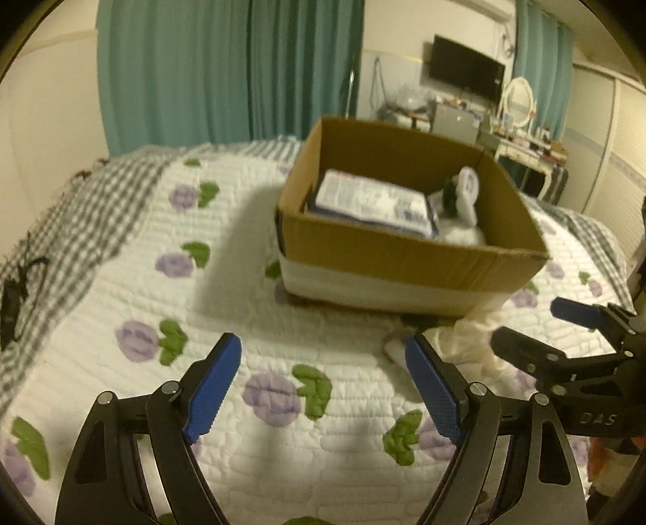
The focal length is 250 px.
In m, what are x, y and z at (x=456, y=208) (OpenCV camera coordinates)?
(0.140, -0.065, 0.223)

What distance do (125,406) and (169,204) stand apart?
0.277 meters

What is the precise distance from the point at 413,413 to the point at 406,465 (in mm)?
42

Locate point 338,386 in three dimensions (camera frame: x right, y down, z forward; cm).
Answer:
(1.4, 8.8, 17.6)

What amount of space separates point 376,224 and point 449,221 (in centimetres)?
9.9

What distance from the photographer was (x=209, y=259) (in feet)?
0.799

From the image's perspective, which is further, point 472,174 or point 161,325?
point 472,174

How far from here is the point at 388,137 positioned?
0.820ft

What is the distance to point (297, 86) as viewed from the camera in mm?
1606

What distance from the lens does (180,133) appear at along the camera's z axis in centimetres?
92.9

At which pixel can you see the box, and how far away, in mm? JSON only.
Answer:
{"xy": [403, 258], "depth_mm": 146}

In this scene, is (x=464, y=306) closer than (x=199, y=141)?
Yes

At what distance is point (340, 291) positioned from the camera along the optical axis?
7.28 inches

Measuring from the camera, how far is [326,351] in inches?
7.66

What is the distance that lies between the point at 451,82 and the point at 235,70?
166.8 cm

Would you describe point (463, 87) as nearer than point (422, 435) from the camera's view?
No

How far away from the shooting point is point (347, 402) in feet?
0.552

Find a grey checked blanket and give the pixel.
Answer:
[93, 202]

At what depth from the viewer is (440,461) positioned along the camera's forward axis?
12.8cm
